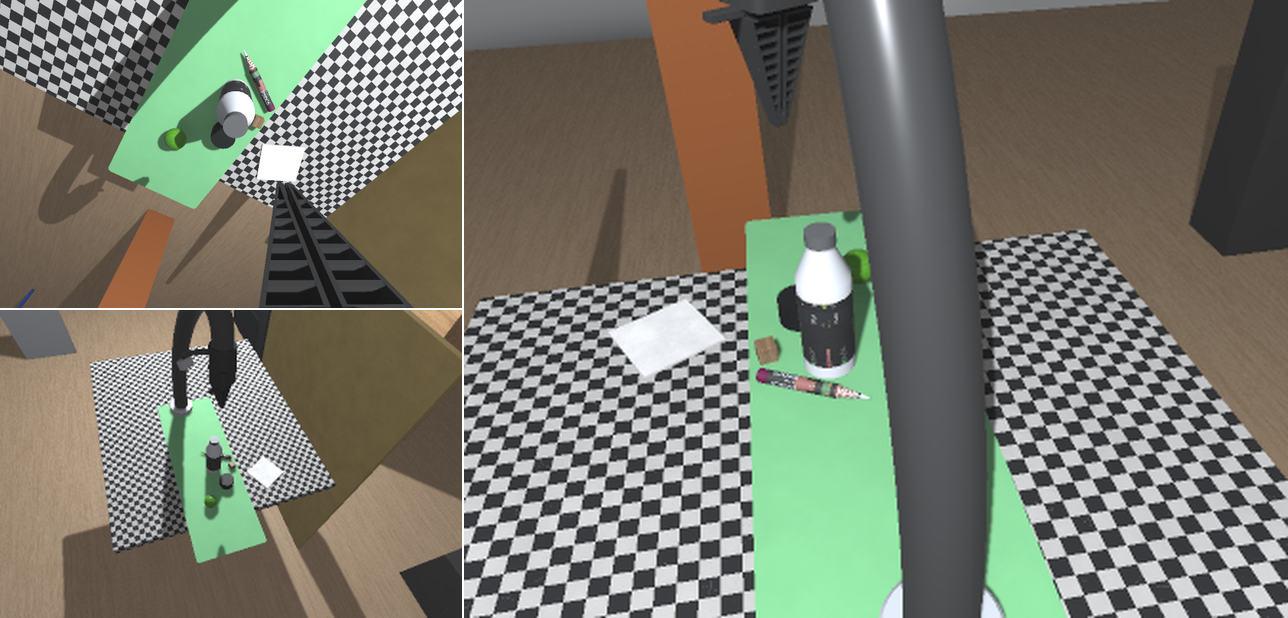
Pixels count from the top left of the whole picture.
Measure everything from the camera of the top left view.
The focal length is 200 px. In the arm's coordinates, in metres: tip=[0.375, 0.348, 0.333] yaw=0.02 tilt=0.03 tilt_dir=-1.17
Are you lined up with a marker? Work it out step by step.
Marker: pixel (260, 85)
Spot straight below the gripper: (253, 92)
Error right in the picture ≈ 0.009 m
Error up in the picture ≈ 0.019 m
Picture right, in the arm's axes = (cos(yaw), sin(yaw)) = (cos(0.02), sin(0.02)) = (1.000, 0.020)
Picture up, in the arm's axes = (-sin(yaw), cos(yaw)) = (-0.020, 1.000)
Move = error right × picture right + error up × picture up = 0.009 × (1.000, 0.020) + 0.019 × (-0.020, 1.000) = (0.009, 0.019) m
Goal = tip + move = (0.375, 0.348) + (0.009, 0.019) = (0.384, 0.367) m
Length of the move = √(0.009² + 0.019²) = 0.021 m
Lined up (within 0.02 m)? 0.021 ≥ 0.02, so no
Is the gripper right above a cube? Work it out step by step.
Cube: pixel (258, 121)
Spot straight below the gripper: (253, 92)
Error right in the picture ≈ 0.010 m
Error up in the picture ≈ -0.051 m
Picture right, in the arm's axes = (cos(yaw), sin(yaw)) = (cos(0.02), sin(0.02)) = (1.000, 0.020)
Picture up, in the arm's axes = (-sin(yaw), cos(yaw)) = (-0.020, 1.000)
Move = error right × picture right + error up × picture up = 0.010 × (1.000, 0.020) + (-0.051) × (-0.020, 1.000) = (0.011, -0.051) m
Goal = tip + move = (0.375, 0.348) + (0.011, -0.051) = (0.386, 0.297) m
Length of the move = √(0.011² + (-0.051)²) = 0.052 m
Lined up (within 0.02 m)? 0.052 ≥ 0.02, so no
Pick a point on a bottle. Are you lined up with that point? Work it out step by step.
Bottle: pixel (235, 107)
Spot straight below the gripper: (253, 92)
Error right in the picture ≈ -0.034 m
Error up in the picture ≈ 0.015 m (measured in the arm's xy plane; from this camera angle, the point appears below the landing spot)
Picture right, in the arm's axes = (cos(yaw), sin(yaw)) = (cos(0.02), sin(0.02)) = (1.000, 0.020)
Picture up, in the arm's axes = (-sin(yaw), cos(yaw)) = (-0.020, 1.000)
Move = error right × picture right + error up × picture up = -0.034 × (1.000, 0.020) + 0.015 × (-0.020, 1.000) = (-0.034, 0.014) m
Goal = tip + move = (0.375, 0.348) + (-0.034, 0.014) = (0.341, 0.362) m
Length of the move = √((-0.034)² + 0.014²) = 0.037 m
Lined up (within 0.02 m)? 0.037 ≥ 0.02, so no
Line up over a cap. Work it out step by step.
Cap: pixel (220, 137)
Spot straight below the gripper: (253, 92)
Error right in the picture ≈ -0.062 m
Error up in the picture ≈ -0.079 m
Picture right, in the arm's axes = (cos(yaw), sin(yaw)) = (cos(0.02), sin(0.02)) = (1.000, 0.020)
Picture up, in the arm's axes = (-sin(yaw), cos(yaw)) = (-0.020, 1.000)
Move = error right × picture right + error up × picture up = -0.062 × (1.000, 0.020) + (-0.079) × (-0.020, 1.000) = (-0.060, -0.080) m
Goal = tip + move = (0.375, 0.348) + (-0.060, -0.080) = (0.315, 0.268) m
Length of the move = √((-0.060)² + (-0.080)²) = 0.100 m
Lined up before the move (within 0.02 m)? 0.100 ≥ 0.02, so no
